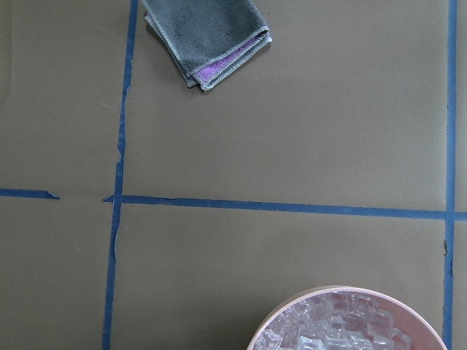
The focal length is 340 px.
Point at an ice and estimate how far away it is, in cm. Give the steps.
Position in the image: (381, 321)
Endpoints: (380, 334), (381, 308)
Size in pixels = √((381 − 380)² + (334 − 308)²) = 26 px
Real size ≈ 2.7 cm
Depth = focal length × real size ÷ size in pixels = 340 × 2.7 ÷ 26 = 35.3 cm
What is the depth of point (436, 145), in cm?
40.6
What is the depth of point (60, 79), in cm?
43.4
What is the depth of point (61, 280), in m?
0.42
